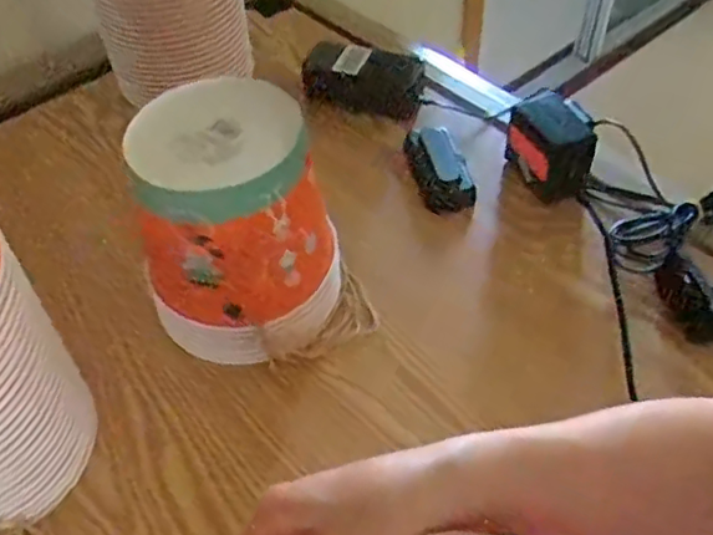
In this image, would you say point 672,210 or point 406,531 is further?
point 672,210

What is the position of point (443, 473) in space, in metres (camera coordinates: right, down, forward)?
(0.044, 0.104, 0.369)

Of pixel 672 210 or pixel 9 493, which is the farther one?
pixel 672 210

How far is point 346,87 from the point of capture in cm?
81.9

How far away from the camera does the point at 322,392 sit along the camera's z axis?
58.7cm

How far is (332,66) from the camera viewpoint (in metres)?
0.819

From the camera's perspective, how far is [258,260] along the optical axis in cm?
52.5

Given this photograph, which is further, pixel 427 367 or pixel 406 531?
pixel 427 367

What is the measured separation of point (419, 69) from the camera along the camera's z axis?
0.788 m

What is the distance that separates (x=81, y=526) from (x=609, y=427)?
0.363 m

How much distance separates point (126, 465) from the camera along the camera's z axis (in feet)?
1.736

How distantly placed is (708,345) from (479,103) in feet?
1.210

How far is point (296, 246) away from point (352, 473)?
0.716 feet

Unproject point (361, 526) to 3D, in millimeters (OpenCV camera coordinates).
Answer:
(2, 128, 357)

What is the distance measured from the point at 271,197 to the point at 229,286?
0.268 ft

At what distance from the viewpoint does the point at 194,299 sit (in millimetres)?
554

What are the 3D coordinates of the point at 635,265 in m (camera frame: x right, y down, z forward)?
(0.236, -0.002, 0.632)

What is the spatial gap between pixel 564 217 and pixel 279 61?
471 mm

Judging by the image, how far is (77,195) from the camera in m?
0.866

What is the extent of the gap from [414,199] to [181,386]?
29.6 centimetres

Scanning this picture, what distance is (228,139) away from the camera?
528 mm

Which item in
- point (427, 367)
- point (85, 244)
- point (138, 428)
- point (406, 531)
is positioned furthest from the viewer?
point (85, 244)

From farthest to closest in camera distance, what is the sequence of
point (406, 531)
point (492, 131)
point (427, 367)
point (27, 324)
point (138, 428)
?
point (492, 131), point (427, 367), point (138, 428), point (27, 324), point (406, 531)
